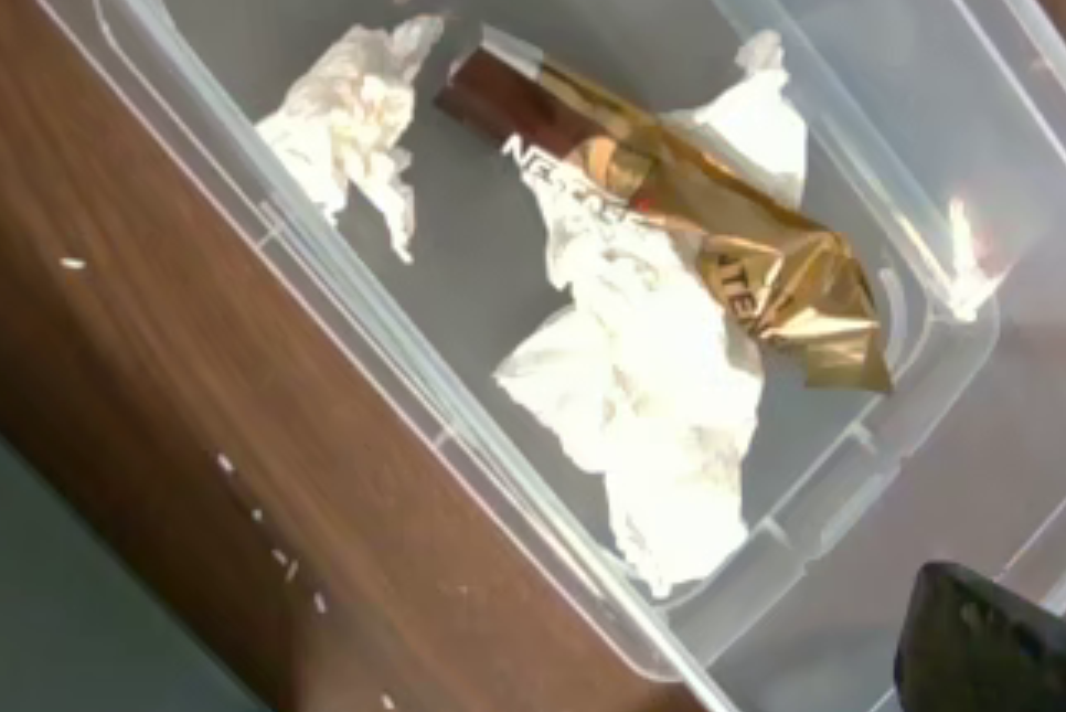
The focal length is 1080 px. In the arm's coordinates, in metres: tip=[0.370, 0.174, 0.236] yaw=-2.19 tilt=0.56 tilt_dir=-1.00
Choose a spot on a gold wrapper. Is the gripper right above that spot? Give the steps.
Gold wrapper: at (786, 276)
Where the gripper would land: (206, 400)
Error right in the image ≈ 0.172 m
Error up in the image ≈ 0.040 m
Image right, in the arm's axes = (cos(yaw), sin(yaw)) = (cos(-2.19), sin(-2.19)) = (-0.580, -0.814)
Image up, in the arm's axes = (-sin(yaw), cos(yaw)) = (0.814, -0.580)
Move = error right × image right + error up × image up = 0.172 × (-0.580, -0.814) + 0.040 × (0.814, -0.580) = (-0.067, -0.163) m
Goal = tip + move = (0.370, 0.174) + (-0.067, -0.163) = (0.303, 0.011) m
Length of the move = √((-0.067)² + (-0.163)²) = 0.176 m
Lined up (within 0.02 m)? 0.176 ≥ 0.02, so no
